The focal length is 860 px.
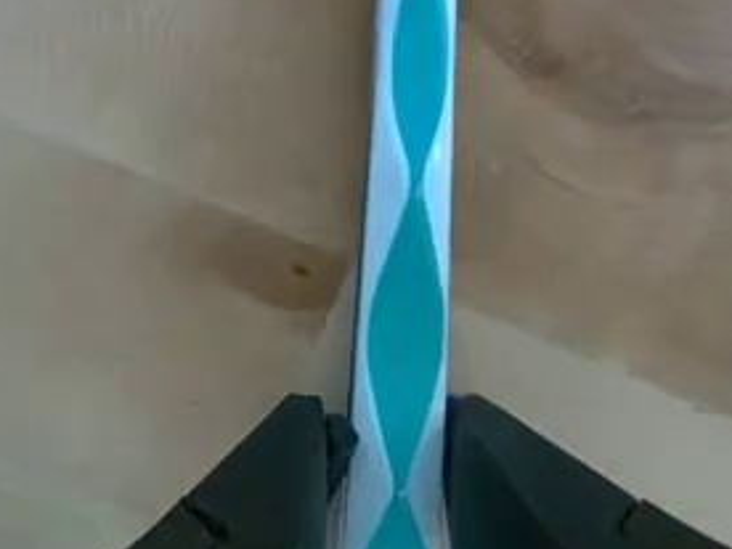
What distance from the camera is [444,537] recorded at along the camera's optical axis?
10.3cm

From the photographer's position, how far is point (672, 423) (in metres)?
0.106

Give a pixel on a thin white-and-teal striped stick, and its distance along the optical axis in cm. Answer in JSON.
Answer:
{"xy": [407, 139], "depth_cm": 9.3}

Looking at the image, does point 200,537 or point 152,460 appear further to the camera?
point 152,460

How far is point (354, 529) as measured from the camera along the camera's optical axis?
100 mm

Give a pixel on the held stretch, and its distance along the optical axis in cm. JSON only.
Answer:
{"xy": [399, 388], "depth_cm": 9.8}

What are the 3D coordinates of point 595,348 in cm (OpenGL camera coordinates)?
(2.7, -0.9, -10.3)

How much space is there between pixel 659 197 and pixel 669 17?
0.019m

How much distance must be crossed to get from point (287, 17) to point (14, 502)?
7.1 centimetres

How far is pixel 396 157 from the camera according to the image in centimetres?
9.3

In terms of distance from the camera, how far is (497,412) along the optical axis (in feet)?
0.323

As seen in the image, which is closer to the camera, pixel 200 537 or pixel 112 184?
pixel 200 537

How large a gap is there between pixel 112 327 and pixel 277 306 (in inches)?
0.80

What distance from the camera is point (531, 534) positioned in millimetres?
77

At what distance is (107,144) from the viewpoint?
96 mm

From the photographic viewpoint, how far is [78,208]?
9.9cm

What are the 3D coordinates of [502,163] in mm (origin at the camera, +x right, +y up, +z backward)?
(15, 12, -97)
